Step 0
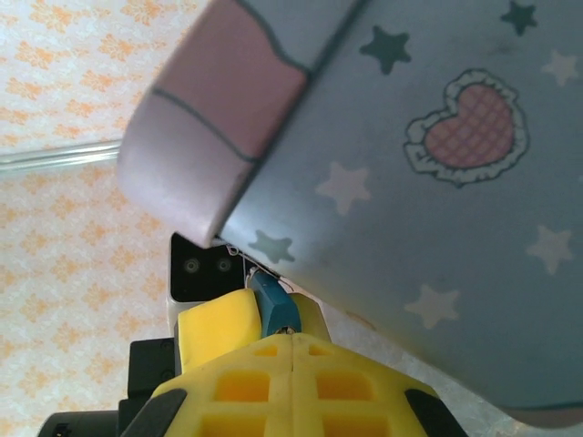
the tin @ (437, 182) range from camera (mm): 58
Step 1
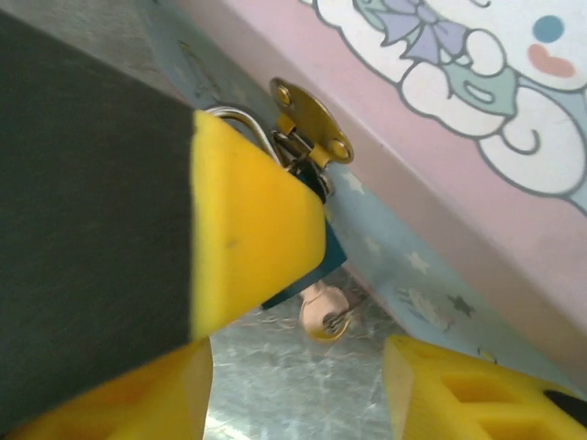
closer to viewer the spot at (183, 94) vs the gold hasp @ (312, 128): gold hasp @ (312, 128)
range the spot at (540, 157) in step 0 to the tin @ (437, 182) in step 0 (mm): 16
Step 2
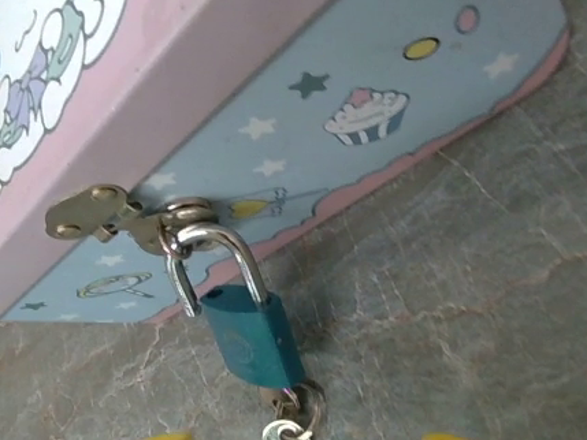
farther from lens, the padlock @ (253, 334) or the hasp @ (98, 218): padlock
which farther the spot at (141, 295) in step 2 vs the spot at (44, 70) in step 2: spot at (141, 295) in step 2
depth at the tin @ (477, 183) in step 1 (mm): 60
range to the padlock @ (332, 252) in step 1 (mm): 87
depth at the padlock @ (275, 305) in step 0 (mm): 107
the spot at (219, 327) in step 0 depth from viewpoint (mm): 116
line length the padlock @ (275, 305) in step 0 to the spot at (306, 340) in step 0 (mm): 25
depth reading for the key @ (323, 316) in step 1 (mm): 159
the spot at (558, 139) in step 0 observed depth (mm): 55
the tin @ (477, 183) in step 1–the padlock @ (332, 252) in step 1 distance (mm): 37
